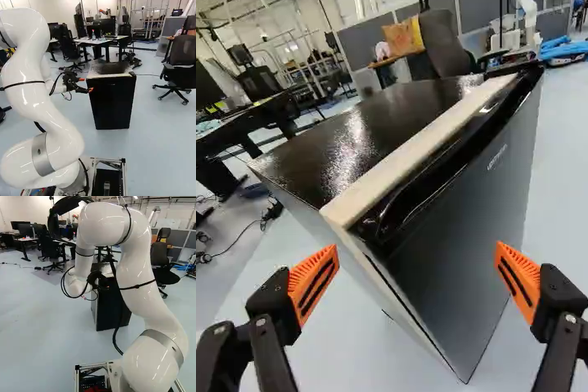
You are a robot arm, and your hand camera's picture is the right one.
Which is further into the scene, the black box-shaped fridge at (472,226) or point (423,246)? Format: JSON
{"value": "black box-shaped fridge at (472,226)"}
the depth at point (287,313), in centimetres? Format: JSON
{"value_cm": 11.8}
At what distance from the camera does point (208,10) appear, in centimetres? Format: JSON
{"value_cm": 476.4}
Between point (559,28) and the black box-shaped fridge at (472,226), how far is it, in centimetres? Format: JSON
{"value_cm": 449.0}
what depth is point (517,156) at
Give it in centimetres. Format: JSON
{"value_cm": 36.9}
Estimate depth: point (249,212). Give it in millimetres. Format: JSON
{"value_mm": 2281}
